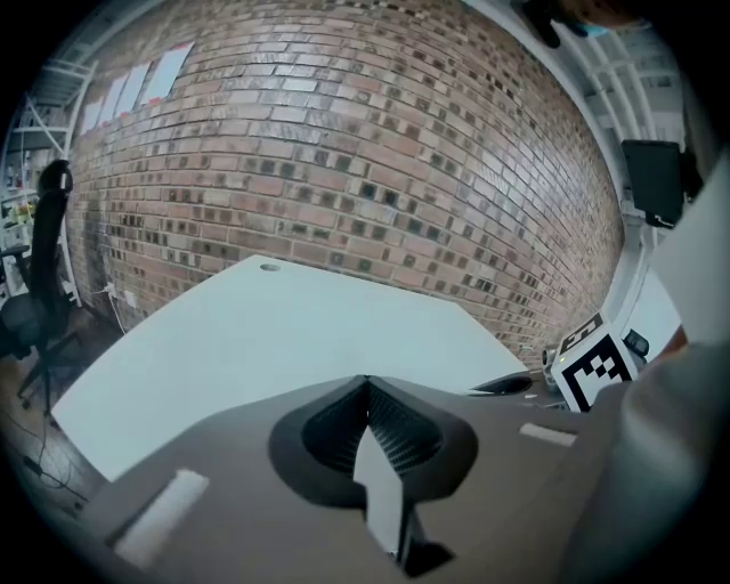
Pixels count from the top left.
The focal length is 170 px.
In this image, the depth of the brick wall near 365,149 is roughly forty-four centimetres.
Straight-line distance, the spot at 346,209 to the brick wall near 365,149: twenty centimetres.
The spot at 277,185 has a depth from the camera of forty-five centimetres.
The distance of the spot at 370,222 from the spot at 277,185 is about thirty-two centimetres.
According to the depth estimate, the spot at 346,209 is fifty-one centimetres from the camera.
